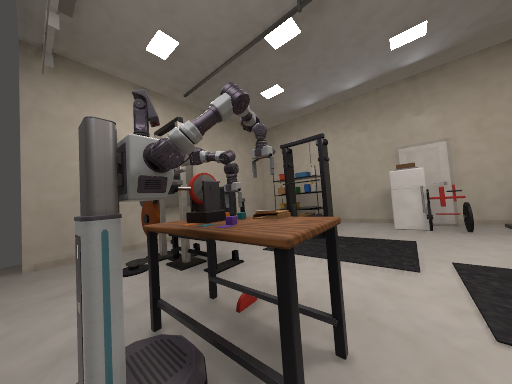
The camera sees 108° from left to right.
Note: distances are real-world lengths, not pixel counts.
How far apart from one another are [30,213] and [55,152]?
1.139 metres

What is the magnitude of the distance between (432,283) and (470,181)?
4376 millimetres

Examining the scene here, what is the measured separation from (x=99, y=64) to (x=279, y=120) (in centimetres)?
544.1

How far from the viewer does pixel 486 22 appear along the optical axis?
3553 mm

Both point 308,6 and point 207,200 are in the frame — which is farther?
point 308,6

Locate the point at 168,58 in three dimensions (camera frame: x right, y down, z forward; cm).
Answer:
(-182.1, -277.8, 387.7)

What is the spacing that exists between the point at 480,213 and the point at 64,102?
919.5cm

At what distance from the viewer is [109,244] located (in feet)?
2.149

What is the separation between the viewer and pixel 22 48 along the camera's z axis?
324.7cm

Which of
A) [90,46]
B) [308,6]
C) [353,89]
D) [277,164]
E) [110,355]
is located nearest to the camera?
[110,355]

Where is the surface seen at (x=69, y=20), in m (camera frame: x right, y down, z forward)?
(-2.974, -2.735, 2.972)

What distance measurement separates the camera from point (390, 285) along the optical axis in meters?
1.842

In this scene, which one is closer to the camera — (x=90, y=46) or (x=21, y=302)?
(x=21, y=302)

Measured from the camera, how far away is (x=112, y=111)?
13.724ft

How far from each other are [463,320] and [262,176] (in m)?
7.265

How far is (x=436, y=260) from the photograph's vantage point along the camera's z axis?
94.04 inches

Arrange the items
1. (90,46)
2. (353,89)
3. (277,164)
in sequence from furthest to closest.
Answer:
(277,164) > (353,89) > (90,46)

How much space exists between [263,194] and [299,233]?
752.7cm

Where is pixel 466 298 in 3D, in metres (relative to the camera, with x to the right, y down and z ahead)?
(1.743, 0.882, 1.543)

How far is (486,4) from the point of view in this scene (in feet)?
10.488

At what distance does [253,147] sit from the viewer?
7.968m

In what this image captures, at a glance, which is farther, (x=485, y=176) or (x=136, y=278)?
(x=485, y=176)

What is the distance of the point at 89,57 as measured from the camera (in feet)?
12.175
